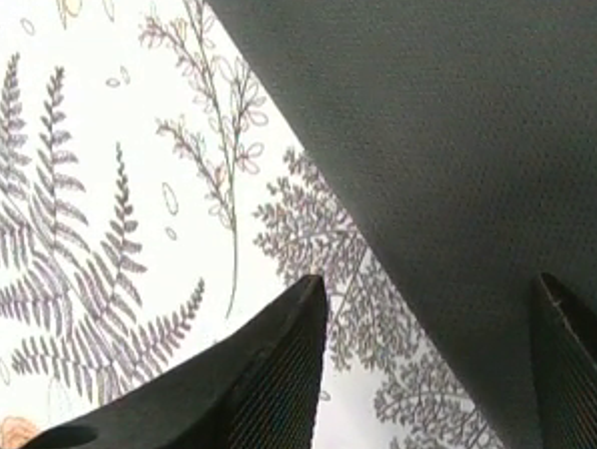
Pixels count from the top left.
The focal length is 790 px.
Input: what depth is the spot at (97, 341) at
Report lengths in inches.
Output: 9.6 inches
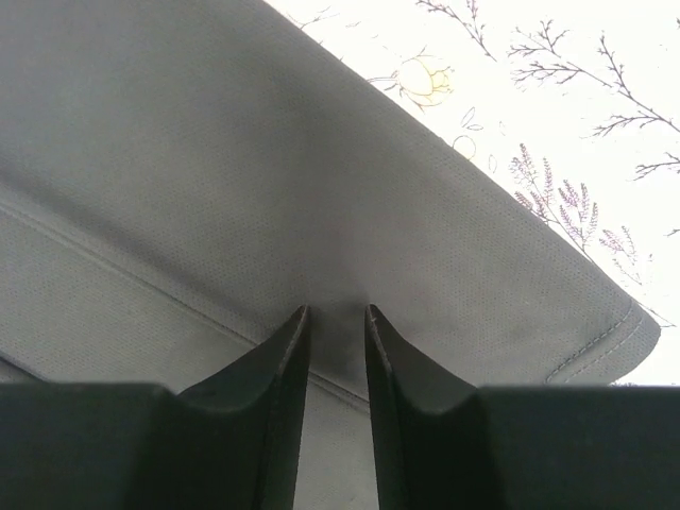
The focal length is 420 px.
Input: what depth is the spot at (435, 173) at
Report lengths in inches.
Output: 5.6 inches
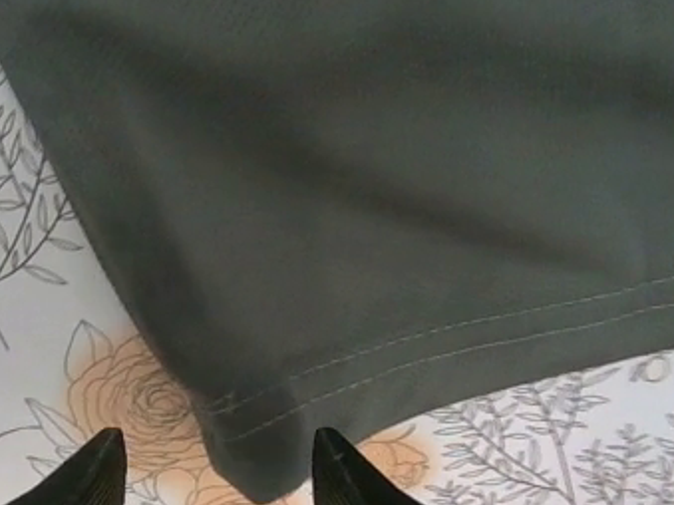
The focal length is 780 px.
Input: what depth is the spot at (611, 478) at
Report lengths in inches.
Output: 8.0 inches
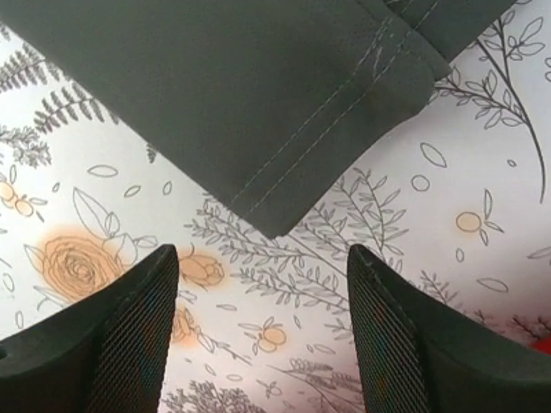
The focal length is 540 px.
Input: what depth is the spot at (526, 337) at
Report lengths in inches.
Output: 8.2 inches
